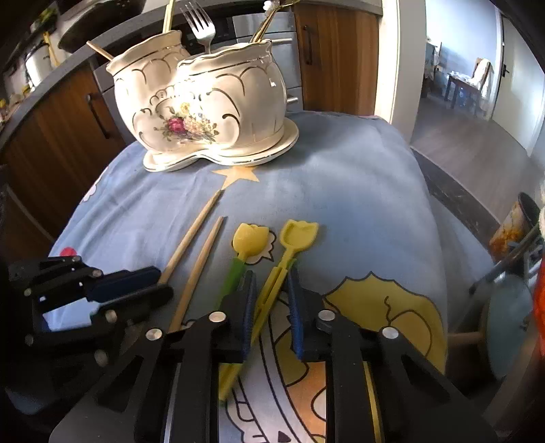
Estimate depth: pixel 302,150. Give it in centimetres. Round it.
About 21 cm

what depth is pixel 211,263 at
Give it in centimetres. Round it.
About 14 cm

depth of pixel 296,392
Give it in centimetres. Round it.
About 9 cm

